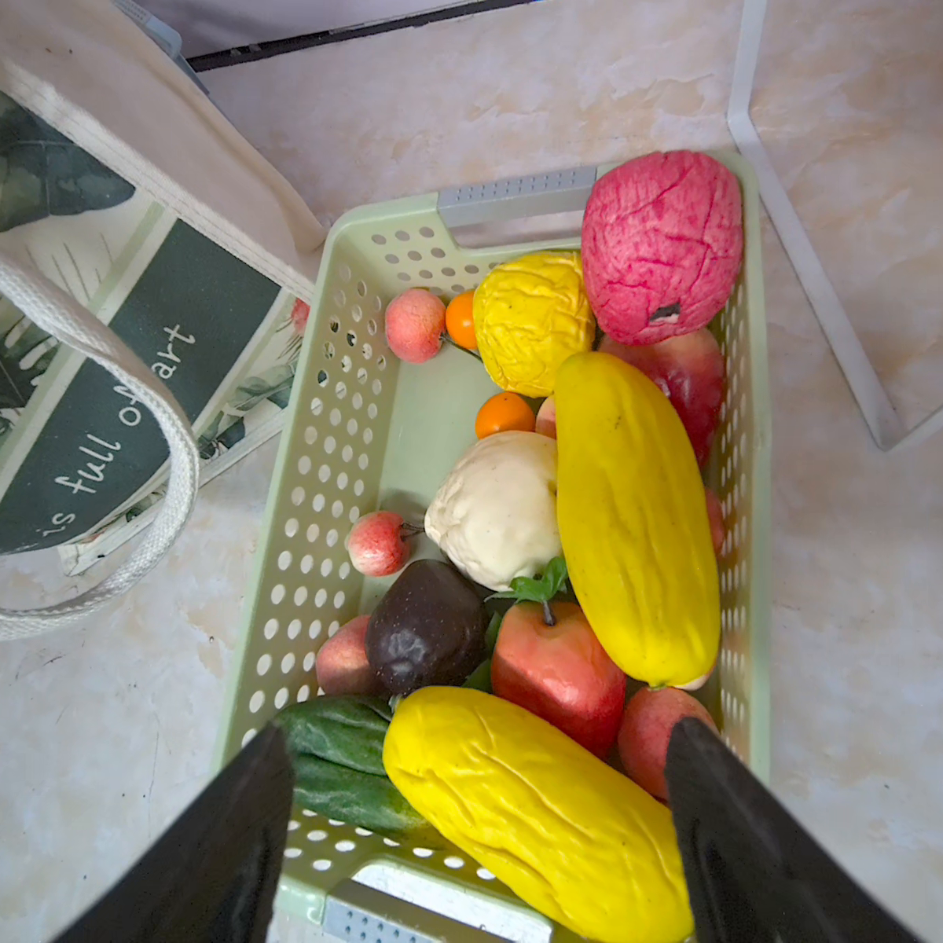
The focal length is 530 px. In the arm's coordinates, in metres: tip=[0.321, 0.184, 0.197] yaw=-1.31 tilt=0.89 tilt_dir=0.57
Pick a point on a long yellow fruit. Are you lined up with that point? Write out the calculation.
Long yellow fruit: pixel (570, 833)
Spot straight below the gripper: (588, 702)
Gap right in the picture ≈ -0.004 m
Gap up in the picture ≈ -0.036 m
Picture right, in the arm's axes = (cos(yaw), sin(yaw)) = (cos(-1.31), sin(-1.31)) = (0.258, -0.966)
Picture up, in the arm's axes = (-sin(yaw), cos(yaw)) = (0.966, 0.258)
Move = gap right · picture right + gap up · picture up = -0.004 · (0.258, -0.966) + (-0.036) · (0.966, 0.258) = (-0.036, -0.005) m
New position = tip + move = (0.321, 0.184) + (-0.036, -0.005) = (0.285, 0.179) m
Length of the move = √((-0.036)² + (-0.005)²) = 0.036 m
Lined up (within 0.02 m)? 0.036 ≥ 0.02, so no
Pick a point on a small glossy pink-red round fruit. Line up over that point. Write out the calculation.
Small glossy pink-red round fruit: pixel (376, 538)
Spot straight below the gripper: (588, 702)
Gap right in the picture ≈ -0.109 m
Gap up in the picture ≈ 0.073 m
Picture right, in the arm's axes = (cos(yaw), sin(yaw)) = (cos(-1.31), sin(-1.31)) = (0.258, -0.966)
Picture up, in the arm's axes = (-sin(yaw), cos(yaw)) = (0.966, 0.258)
Move = gap right · picture right + gap up · picture up = -0.109 · (0.258, -0.966) + 0.073 · (0.966, 0.258) = (0.042, 0.124) m
New position = tip + move = (0.321, 0.184) + (0.042, 0.124) = (0.363, 0.308) m
Length of the move = √(0.042² + 0.124²) = 0.131 m
Lined up before moving (within 0.02 m)? 0.131 ≥ 0.02, so no
